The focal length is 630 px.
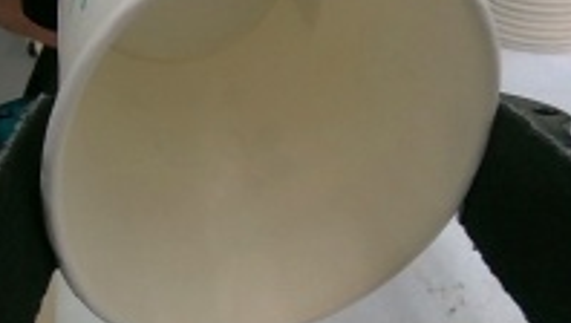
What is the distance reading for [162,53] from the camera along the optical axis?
0.152m

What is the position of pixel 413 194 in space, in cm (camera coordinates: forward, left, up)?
(11.7, -2.3, -0.6)

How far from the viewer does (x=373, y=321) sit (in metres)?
0.231

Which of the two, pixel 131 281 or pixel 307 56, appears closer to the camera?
pixel 131 281

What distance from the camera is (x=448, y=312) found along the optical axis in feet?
0.768

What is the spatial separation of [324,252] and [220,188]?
0.083ft

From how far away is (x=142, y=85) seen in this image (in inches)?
5.66

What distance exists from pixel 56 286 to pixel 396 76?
7.30 inches

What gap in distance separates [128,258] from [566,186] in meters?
0.064

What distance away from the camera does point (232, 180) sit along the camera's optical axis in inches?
5.20

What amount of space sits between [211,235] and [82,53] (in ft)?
0.176

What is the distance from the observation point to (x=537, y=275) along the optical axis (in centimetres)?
9.3

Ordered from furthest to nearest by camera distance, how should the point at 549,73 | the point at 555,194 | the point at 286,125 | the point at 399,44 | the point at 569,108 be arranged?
the point at 549,73, the point at 569,108, the point at 286,125, the point at 399,44, the point at 555,194

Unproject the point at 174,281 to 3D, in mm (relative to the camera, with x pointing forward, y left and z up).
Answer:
(103, 19, -20)

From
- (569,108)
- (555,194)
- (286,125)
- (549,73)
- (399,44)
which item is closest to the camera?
(555,194)

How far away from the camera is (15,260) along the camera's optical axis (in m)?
0.079

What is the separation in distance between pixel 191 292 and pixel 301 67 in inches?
2.38

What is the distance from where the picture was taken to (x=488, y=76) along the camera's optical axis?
0.326 feet

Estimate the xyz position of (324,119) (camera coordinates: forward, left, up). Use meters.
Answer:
(0.134, -0.008, 0.009)

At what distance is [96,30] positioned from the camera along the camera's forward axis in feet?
0.241

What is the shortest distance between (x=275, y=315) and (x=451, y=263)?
0.158m

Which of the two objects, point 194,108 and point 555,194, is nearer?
point 555,194
